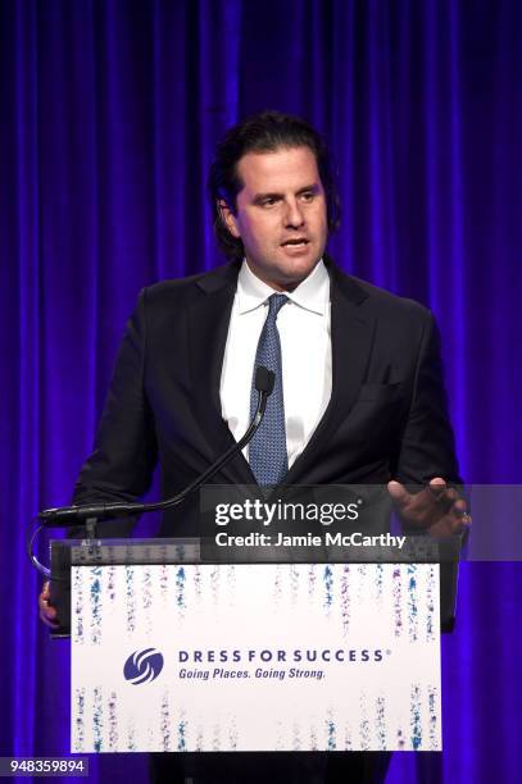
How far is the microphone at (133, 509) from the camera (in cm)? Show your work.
Edges: (44, 527), (275, 374)
True size across the line of sight ≈ 45.0 cm
Size in the image = √((275 − 44)² + (527 − 374)²) = 277 px
Focal length ≈ 5320 px
Distance = focal length × true size / size in the image = 5320 × 45.0 / 277 = 864.3 cm
